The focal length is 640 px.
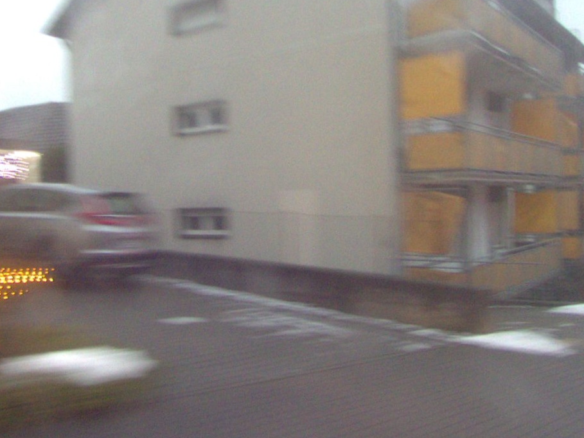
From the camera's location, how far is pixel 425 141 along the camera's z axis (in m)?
14.6

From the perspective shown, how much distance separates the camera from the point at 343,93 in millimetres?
15222

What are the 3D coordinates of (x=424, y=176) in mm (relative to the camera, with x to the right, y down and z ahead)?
(2836, -893, 14685)

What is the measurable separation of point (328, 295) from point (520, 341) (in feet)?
8.95

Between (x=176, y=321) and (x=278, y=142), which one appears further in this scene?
(x=278, y=142)

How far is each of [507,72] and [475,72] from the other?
3.13 ft

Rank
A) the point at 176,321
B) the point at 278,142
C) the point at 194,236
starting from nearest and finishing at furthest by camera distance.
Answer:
1. the point at 176,321
2. the point at 278,142
3. the point at 194,236

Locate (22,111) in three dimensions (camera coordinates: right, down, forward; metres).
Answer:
(-19.23, -7.46, 43.31)

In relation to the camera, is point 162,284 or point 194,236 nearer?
point 162,284

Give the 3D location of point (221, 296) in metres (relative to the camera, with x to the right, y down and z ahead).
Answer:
(-1.12, 1.18, 10.12)

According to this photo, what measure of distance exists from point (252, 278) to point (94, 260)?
2.72 metres

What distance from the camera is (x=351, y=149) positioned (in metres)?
15.2

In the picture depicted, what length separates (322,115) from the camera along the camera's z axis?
1554 centimetres

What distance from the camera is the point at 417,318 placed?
911cm

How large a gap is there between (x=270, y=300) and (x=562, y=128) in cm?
1833

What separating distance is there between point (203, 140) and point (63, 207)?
7965mm

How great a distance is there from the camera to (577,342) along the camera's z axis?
8717 mm

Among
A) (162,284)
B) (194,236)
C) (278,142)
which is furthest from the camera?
(194,236)

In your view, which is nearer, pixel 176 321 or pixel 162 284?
pixel 176 321

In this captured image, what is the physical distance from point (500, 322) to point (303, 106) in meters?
7.35

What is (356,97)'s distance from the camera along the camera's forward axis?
1506cm

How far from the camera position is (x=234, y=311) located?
28.6ft

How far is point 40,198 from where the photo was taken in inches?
411
